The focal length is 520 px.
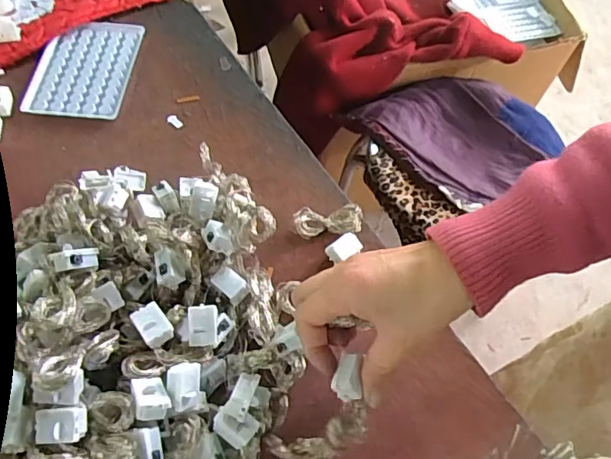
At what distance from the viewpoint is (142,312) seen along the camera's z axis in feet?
1.147

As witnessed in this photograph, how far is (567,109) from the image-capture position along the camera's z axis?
1456 millimetres

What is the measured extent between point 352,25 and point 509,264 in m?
0.657

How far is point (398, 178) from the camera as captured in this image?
785mm

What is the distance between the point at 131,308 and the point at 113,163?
6.79 inches

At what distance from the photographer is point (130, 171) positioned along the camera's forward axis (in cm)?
47.4

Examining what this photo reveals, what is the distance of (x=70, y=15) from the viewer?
565 millimetres

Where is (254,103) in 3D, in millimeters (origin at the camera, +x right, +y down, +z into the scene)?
(-51, -127, 520)

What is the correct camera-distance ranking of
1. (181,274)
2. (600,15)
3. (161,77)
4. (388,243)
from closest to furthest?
(181,274), (161,77), (388,243), (600,15)

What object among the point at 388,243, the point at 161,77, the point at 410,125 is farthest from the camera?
the point at 388,243

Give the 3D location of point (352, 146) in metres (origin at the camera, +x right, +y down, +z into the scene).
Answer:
(0.086, -0.150, 0.937)

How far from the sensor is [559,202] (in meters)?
0.288

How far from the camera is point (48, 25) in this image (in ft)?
1.815

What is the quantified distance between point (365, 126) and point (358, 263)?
1.791 feet

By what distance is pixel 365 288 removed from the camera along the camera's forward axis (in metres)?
0.305

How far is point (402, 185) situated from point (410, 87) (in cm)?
20.2

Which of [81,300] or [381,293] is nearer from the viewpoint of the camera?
[381,293]

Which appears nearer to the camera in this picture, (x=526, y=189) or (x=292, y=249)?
(x=526, y=189)

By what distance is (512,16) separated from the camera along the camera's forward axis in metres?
0.986

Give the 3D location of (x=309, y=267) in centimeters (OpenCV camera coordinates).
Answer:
(0.4, 3.2, 43.6)

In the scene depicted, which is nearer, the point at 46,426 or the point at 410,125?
the point at 46,426

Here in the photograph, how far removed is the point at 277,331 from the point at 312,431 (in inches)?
3.17

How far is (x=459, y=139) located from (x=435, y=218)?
15.7 centimetres
